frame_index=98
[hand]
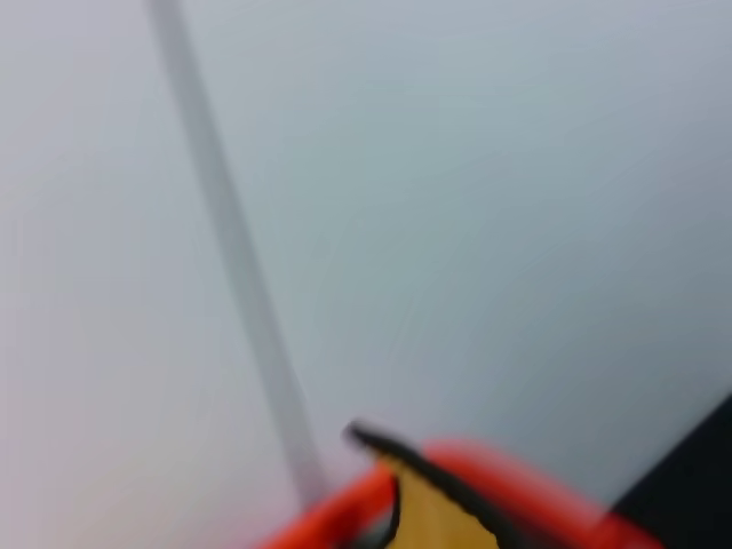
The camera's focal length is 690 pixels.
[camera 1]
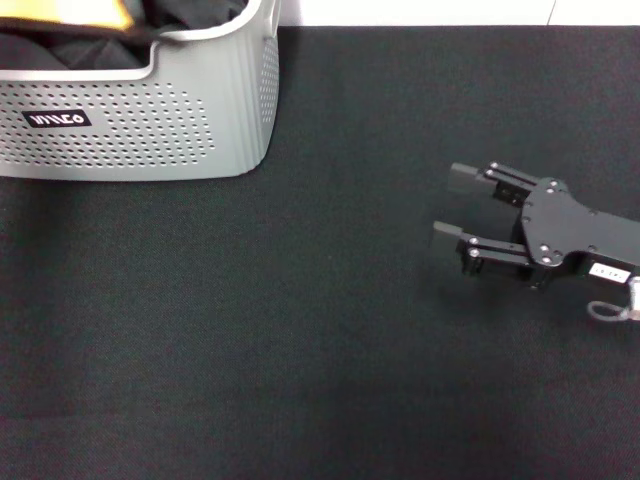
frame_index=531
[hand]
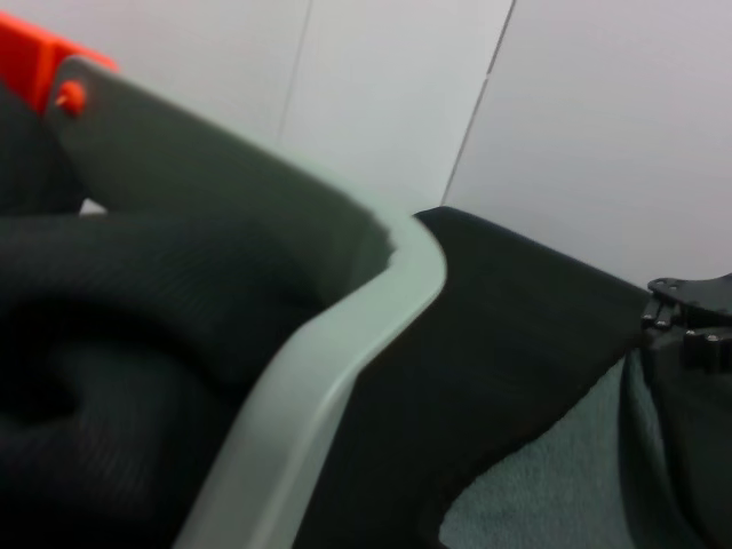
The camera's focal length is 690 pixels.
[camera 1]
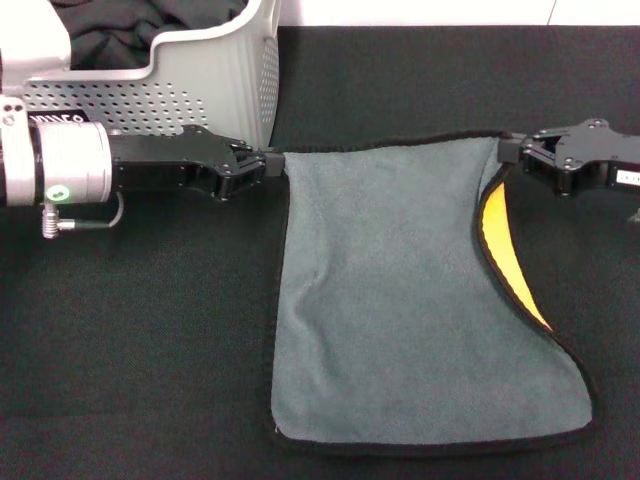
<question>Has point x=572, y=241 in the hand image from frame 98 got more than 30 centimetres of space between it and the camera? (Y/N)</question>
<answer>Y</answer>
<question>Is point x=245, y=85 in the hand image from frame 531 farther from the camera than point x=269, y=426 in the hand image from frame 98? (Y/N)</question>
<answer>Y</answer>
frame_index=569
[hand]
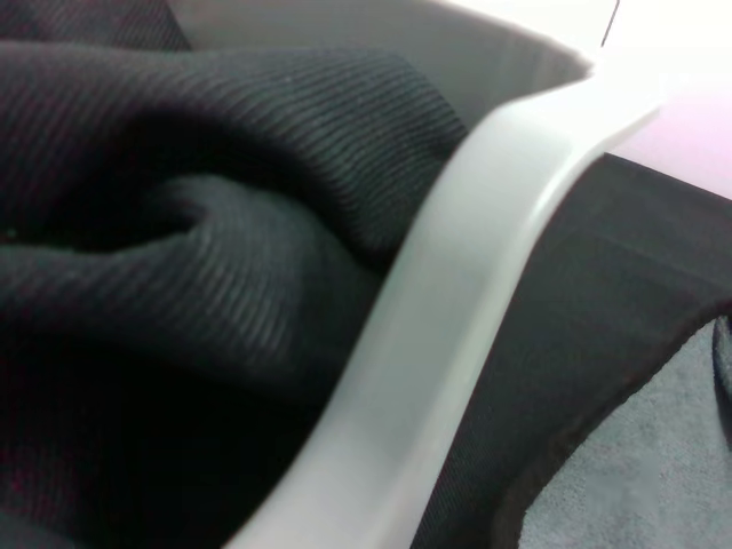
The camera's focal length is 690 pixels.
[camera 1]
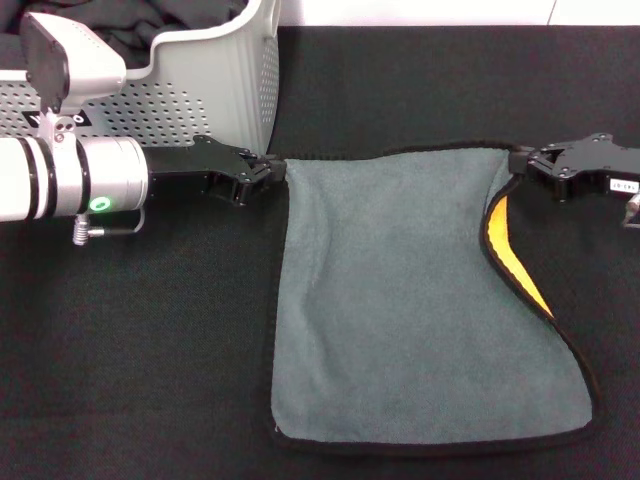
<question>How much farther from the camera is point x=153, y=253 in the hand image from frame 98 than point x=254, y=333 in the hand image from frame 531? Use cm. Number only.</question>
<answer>16.4</answer>
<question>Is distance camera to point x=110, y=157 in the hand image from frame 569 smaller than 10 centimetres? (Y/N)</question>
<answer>Y</answer>
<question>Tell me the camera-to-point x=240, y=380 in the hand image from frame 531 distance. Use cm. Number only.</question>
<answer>12.1</answer>
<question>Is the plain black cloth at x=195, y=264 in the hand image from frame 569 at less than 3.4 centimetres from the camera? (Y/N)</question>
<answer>N</answer>
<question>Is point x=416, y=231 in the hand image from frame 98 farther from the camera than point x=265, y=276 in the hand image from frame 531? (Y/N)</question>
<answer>Y</answer>
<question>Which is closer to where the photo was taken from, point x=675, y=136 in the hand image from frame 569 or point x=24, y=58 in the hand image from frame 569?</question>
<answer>point x=24, y=58 in the hand image from frame 569</answer>
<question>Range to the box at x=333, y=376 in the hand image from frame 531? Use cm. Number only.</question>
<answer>8.0</answer>
